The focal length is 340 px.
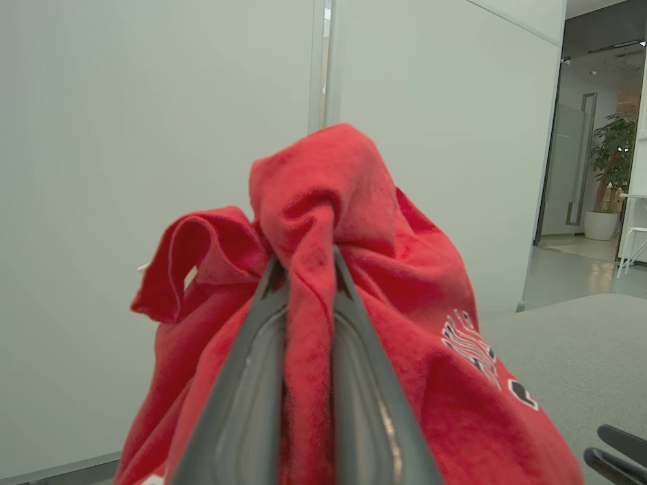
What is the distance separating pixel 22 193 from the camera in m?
0.519

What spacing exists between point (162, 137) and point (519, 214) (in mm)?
1225

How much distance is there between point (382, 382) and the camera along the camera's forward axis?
63mm

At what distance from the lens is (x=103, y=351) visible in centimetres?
63.9

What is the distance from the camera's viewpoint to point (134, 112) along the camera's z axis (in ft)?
1.916

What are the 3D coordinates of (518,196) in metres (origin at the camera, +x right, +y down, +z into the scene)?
(0.701, -0.166, 1.250)

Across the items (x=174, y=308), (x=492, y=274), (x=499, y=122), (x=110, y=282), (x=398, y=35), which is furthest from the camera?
(x=492, y=274)

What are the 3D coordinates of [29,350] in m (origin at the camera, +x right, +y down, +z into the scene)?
(-0.545, 0.203, 0.569)

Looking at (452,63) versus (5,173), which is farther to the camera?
(452,63)

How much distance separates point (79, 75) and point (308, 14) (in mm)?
492

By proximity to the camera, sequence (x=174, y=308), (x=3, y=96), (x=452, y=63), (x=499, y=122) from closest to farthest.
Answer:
1. (x=174, y=308)
2. (x=3, y=96)
3. (x=452, y=63)
4. (x=499, y=122)

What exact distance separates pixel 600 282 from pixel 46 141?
382.3 centimetres

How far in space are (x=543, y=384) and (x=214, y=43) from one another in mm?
852

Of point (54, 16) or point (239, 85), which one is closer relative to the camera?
point (54, 16)

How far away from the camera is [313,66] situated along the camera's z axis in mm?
764

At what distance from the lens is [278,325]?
74 millimetres

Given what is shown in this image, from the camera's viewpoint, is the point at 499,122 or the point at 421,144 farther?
the point at 499,122

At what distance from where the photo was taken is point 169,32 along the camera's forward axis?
587 mm

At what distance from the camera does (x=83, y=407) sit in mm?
637

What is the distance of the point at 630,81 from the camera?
4116 mm

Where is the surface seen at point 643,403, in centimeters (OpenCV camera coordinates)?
(48.4, 24.5, 52.3)

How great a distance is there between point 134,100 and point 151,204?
0.197m

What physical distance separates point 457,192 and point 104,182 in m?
0.966
